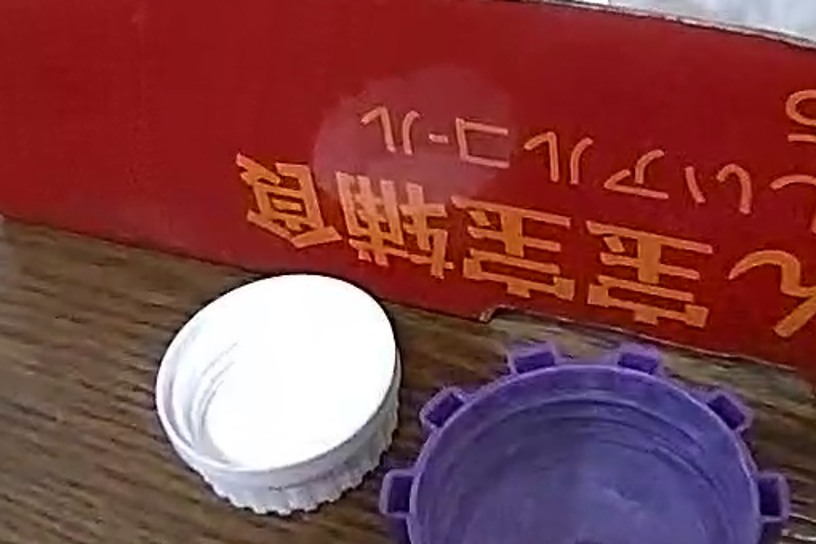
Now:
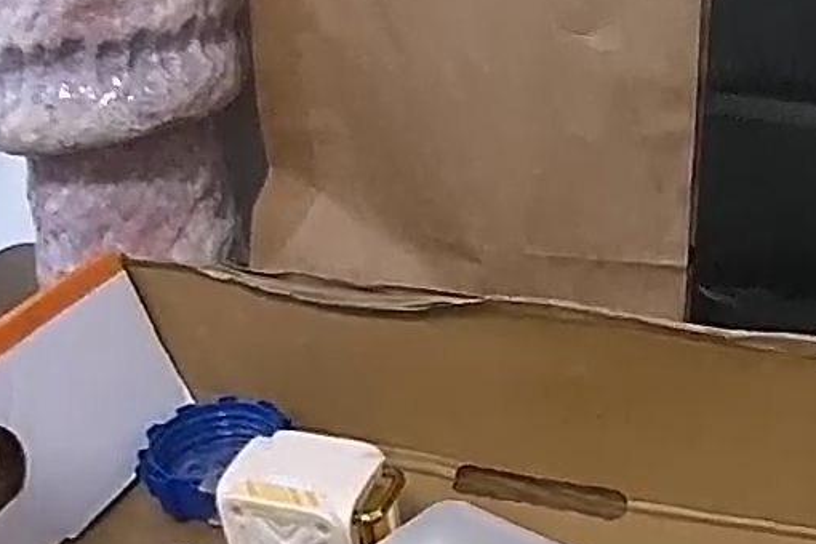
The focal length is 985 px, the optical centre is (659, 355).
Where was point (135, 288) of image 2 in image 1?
out of view
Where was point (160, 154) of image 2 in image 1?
out of view
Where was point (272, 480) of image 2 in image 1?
out of view
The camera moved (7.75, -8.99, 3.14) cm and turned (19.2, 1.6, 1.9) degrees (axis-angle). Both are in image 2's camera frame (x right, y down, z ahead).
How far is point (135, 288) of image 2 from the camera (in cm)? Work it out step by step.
In image 1: out of view, so can't triangulate
Estimated depth: about 31.4 cm
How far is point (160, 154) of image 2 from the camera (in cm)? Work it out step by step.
In image 1: out of view, so can't triangulate
Estimated depth: about 37.8 cm
